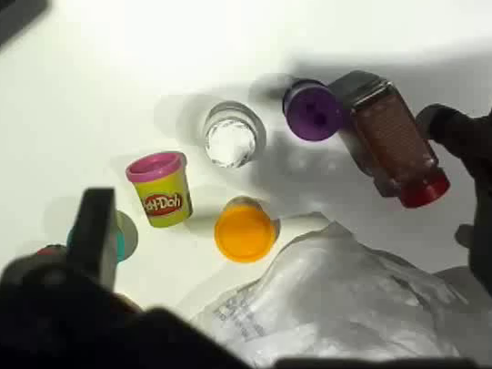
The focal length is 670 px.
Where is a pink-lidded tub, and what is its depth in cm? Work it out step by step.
Location: (161, 190)
Edges: (153, 153), (164, 227)
Size in pixels = √((164 − 153)² + (227 − 153)²) = 75 px
Actual size ≈ 6.6 cm
Depth = focal length × actual size ÷ size in pixels = 670 × 6.6 ÷ 75 = 59.0 cm
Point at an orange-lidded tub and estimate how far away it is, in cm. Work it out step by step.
Location: (246, 231)
Edges: (222, 210), (267, 253)
Size in pixels = √((267 − 222)² + (253 − 210)²) = 62 px
Actual size ≈ 5.2 cm
Depth = focal length × actual size ÷ size in pixels = 670 × 5.2 ÷ 62 = 56.2 cm
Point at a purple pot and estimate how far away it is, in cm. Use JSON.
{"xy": [314, 111], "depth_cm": 53.8}
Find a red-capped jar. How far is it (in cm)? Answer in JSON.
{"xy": [389, 138], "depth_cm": 54.6}
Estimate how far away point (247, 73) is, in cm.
59.6
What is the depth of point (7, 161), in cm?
63.6
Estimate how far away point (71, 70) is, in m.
0.613
